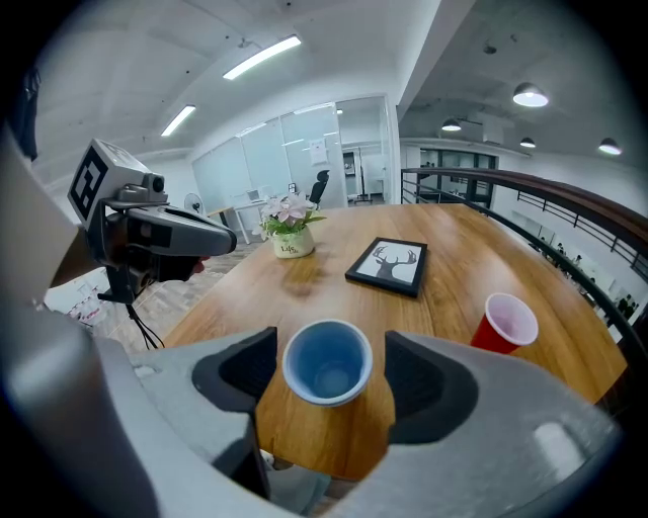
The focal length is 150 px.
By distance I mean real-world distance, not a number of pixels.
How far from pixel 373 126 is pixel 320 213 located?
424.0cm

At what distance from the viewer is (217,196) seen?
370.8 centimetres

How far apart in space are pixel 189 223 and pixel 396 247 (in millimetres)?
431

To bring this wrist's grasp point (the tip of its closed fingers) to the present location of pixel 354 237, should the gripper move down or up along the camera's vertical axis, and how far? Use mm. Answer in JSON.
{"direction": "up", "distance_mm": 120}

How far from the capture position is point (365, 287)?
304 mm

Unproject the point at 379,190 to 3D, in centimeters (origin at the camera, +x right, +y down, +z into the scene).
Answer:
(174.7, -219.0, 470.7)

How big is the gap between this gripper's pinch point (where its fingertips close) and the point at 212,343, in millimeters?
70

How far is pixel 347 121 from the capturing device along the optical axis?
3246 mm

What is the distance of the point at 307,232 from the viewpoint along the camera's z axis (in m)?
0.45

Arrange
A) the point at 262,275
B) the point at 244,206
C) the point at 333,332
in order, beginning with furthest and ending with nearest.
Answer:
the point at 244,206 > the point at 262,275 > the point at 333,332

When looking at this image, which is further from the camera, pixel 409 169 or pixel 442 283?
pixel 409 169

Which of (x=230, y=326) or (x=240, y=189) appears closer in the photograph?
(x=230, y=326)

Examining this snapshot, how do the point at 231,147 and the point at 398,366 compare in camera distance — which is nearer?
the point at 398,366

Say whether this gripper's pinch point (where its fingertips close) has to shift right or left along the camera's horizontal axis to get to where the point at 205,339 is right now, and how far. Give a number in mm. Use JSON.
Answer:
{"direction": "left", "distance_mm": 232}

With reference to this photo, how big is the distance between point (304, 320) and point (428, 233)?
0.48 meters

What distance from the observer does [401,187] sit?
265.8 centimetres

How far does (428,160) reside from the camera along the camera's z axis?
451.1 centimetres

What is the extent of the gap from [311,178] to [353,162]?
236.0 cm

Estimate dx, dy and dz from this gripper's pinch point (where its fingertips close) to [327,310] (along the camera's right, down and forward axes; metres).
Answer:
(0.009, 0.045, 0.163)

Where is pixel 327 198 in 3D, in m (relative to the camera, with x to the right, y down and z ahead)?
(0.020, -1.217, 3.101)

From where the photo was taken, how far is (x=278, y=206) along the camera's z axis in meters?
0.36

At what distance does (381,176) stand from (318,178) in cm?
322.6

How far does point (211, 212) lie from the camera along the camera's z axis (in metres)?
3.24

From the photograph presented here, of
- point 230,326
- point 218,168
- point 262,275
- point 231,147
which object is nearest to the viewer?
point 230,326

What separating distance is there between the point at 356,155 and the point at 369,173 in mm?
700

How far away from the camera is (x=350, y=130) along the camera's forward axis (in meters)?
3.50

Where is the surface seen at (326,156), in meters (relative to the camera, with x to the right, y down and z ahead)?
(-0.002, -1.975, 2.696)
